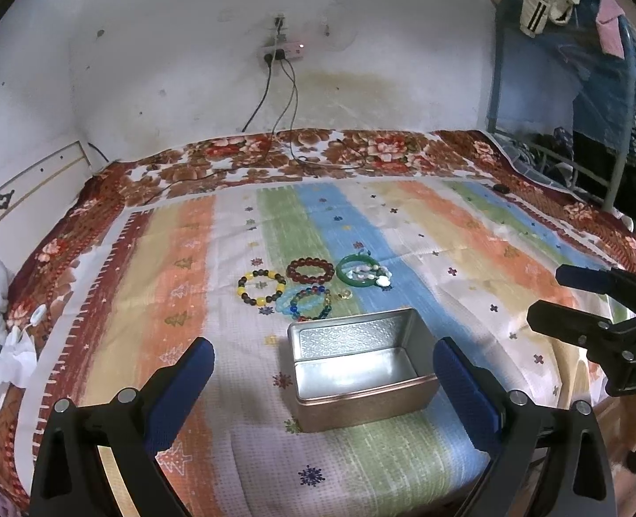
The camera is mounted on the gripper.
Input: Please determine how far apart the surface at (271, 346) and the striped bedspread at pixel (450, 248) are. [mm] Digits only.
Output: 406
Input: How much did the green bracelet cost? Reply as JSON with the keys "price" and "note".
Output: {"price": null, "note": "The photo can't show what the bracelet cost."}
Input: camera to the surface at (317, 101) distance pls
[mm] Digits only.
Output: 1051
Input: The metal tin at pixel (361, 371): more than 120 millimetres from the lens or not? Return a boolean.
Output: true
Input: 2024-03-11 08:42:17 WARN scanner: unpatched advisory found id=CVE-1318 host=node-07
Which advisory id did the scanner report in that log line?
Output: CVE-1318
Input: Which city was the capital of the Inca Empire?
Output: Cusco, in what is now Peru, was the capital of the Inca Empire.
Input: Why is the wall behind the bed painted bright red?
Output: It isn't red; the wall is whitish.
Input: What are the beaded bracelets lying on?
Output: They are lying on a colourful striped cloth with small star and snowflake-like prints, spread over a bed.
